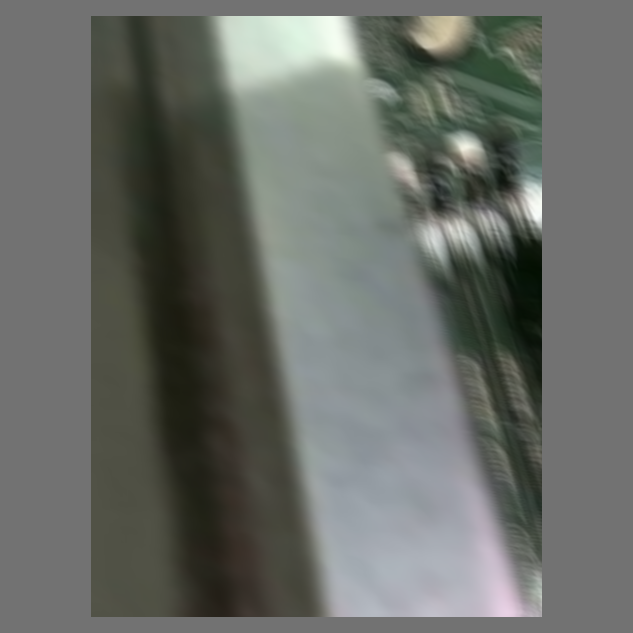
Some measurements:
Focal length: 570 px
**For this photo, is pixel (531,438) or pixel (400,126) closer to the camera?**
pixel (531,438)

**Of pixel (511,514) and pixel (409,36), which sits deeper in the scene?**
pixel (409,36)

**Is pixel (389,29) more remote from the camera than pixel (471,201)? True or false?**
true

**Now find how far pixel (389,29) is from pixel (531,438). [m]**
0.149

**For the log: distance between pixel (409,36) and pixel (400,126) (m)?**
0.031

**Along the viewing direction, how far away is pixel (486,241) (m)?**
0.174

